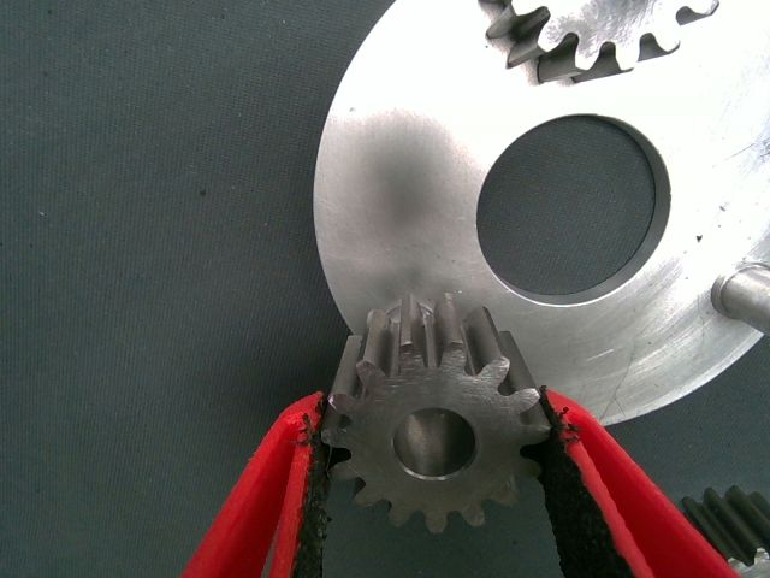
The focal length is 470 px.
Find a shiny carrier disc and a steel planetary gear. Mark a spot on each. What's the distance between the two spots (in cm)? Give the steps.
Shiny carrier disc: at (397, 182), depth ≈ 12.1 cm
Steel planetary gear: at (415, 482), depth ≈ 8.7 cm
Offset across the image ≈ 6.5 cm
Depth offset = 12.1 - 8.7 = 3.4 cm
Straight-line distance = sqrt(offset across the image^2 + depth offset^2) = sqrt(6.5^2 + 3.4^2) = 7.3 cm
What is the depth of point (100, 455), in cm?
16.3
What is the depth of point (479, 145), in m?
0.117
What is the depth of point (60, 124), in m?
0.126
